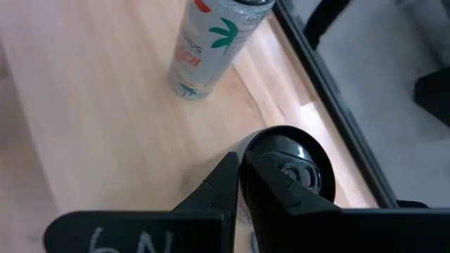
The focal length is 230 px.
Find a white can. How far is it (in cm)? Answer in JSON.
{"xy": [221, 22], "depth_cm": 14.7}
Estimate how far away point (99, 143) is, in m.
0.226
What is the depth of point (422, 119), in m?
1.959
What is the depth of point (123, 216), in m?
0.035
